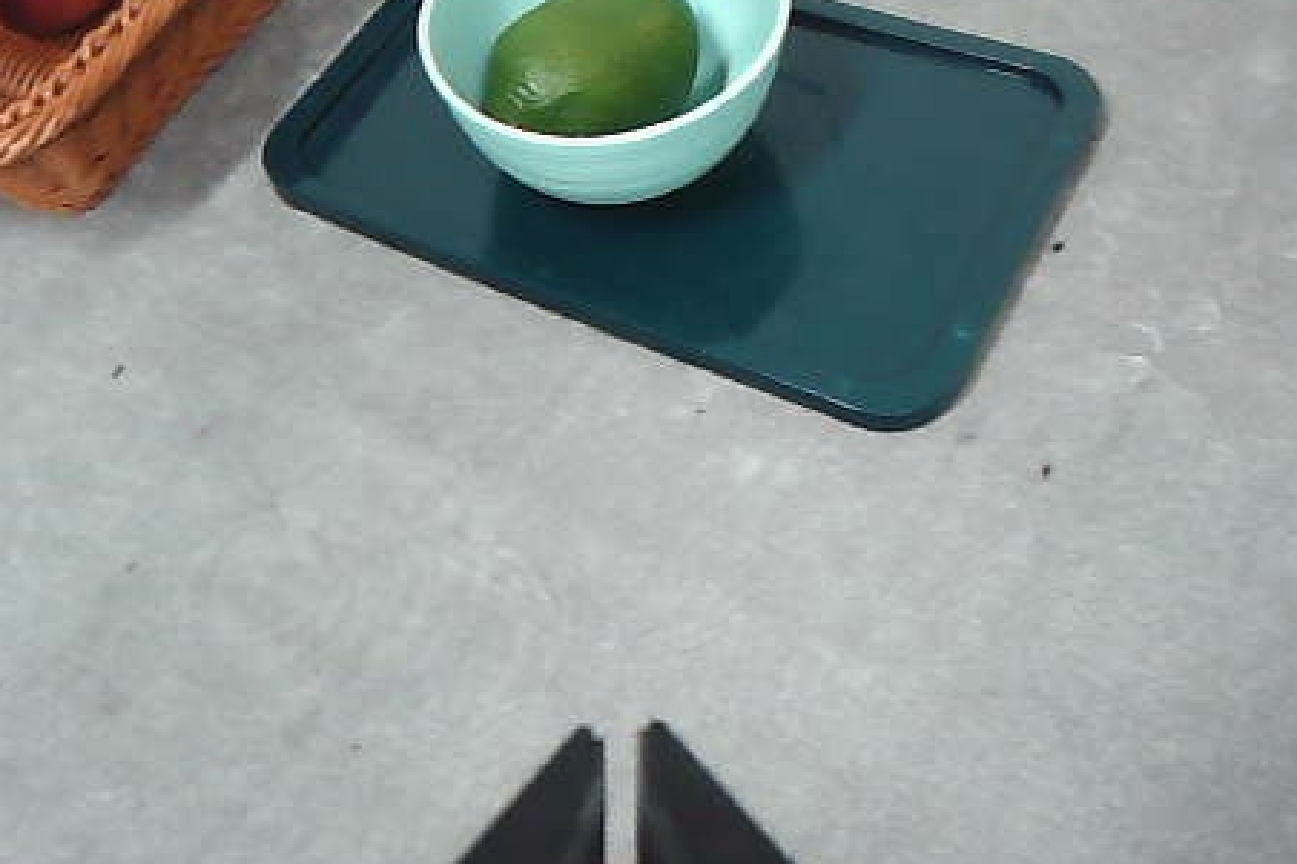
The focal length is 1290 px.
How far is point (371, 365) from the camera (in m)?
0.425
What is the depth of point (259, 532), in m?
0.397
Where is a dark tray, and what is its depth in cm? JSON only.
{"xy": [842, 268], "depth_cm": 41.9}
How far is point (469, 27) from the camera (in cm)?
43.4
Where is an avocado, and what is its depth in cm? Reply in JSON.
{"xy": [601, 61], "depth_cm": 41.1}
